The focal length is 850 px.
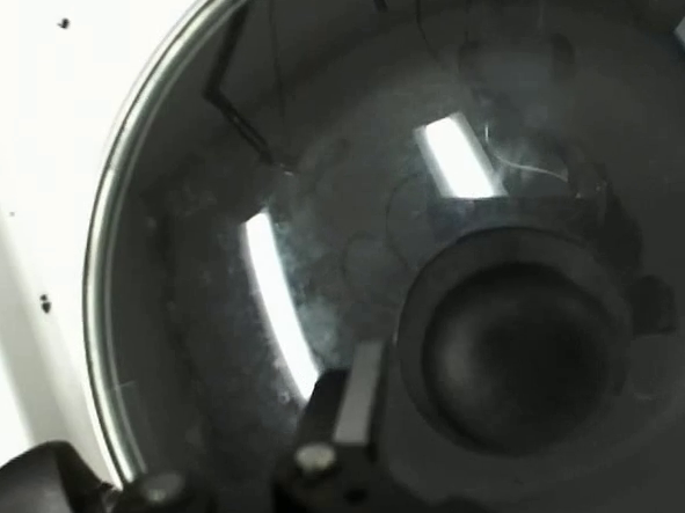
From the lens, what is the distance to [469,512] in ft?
0.312

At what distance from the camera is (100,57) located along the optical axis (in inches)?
14.14

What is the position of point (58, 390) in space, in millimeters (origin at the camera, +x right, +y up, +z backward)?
(-116, -56, -372)

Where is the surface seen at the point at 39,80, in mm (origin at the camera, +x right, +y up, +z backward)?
(-119, 70, -363)

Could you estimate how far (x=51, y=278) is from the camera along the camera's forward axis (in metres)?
0.374

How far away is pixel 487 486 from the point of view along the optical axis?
218 mm

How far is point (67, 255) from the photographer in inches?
14.66

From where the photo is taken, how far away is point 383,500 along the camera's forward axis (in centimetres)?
10.6

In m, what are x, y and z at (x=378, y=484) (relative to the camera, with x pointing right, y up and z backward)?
(0.005, -0.030, -0.110)

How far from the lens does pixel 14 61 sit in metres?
0.364

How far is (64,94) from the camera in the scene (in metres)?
0.363

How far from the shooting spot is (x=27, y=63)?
14.30 inches
